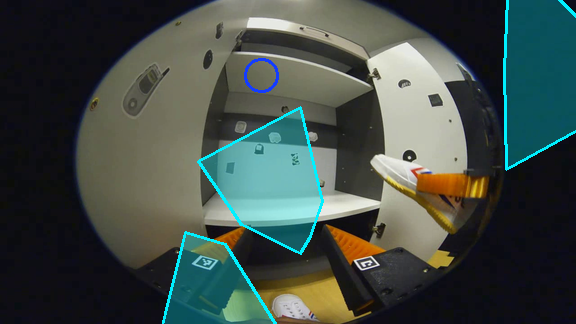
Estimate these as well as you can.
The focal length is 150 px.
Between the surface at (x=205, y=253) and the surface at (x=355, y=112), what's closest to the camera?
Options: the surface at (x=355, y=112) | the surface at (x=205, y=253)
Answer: the surface at (x=205, y=253)
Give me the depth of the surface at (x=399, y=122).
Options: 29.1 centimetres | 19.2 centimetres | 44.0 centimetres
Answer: 29.1 centimetres
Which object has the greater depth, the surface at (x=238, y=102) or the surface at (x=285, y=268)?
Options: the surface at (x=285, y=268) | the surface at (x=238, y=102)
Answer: the surface at (x=238, y=102)
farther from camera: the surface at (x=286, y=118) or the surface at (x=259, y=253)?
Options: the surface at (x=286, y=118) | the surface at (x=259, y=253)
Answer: the surface at (x=286, y=118)
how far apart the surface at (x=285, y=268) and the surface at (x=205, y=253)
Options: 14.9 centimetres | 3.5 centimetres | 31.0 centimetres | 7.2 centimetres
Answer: 31.0 centimetres
